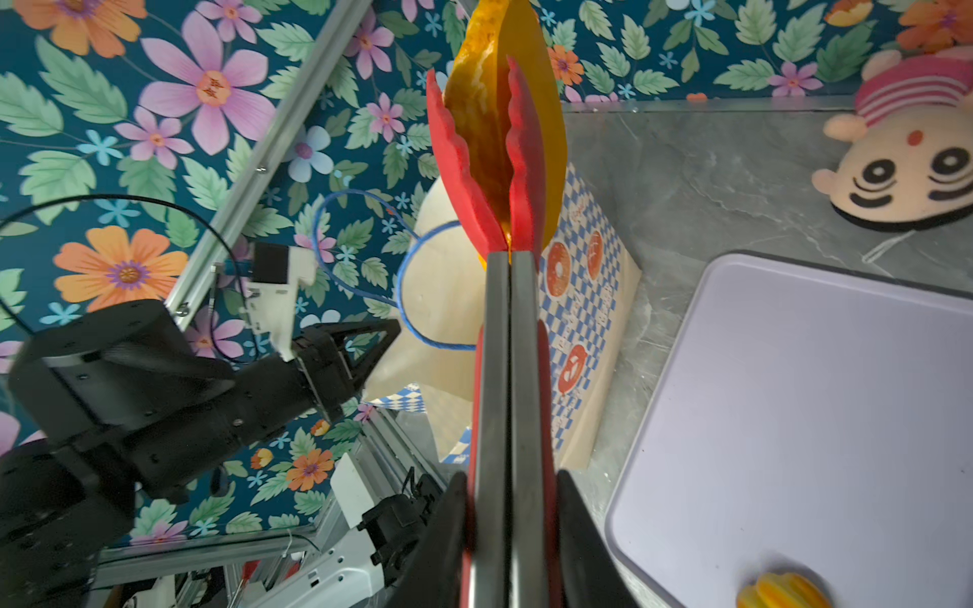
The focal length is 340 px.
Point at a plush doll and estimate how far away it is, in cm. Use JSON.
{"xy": [900, 184], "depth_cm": 31.4}
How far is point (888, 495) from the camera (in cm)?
30.5
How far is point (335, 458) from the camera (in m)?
0.73
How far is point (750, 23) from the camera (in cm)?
43.8
